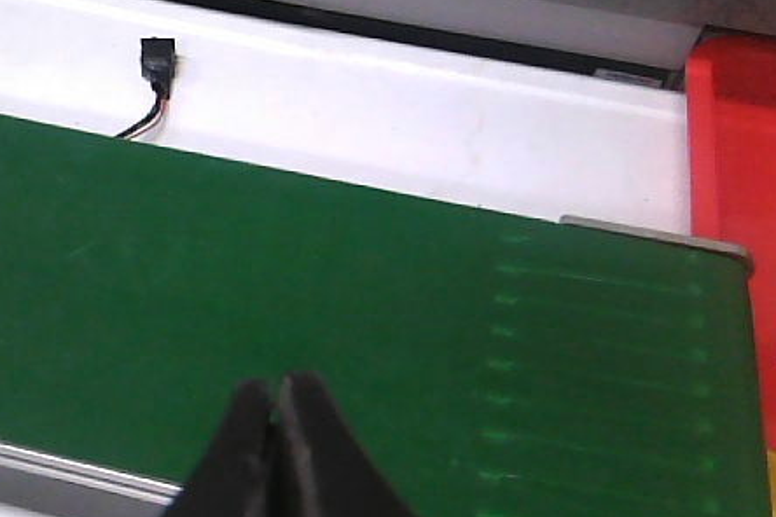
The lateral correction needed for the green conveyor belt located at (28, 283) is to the left.
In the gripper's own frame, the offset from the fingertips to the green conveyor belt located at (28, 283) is 10.3 cm to the left, 7.8 cm down and 21.5 cm forward.
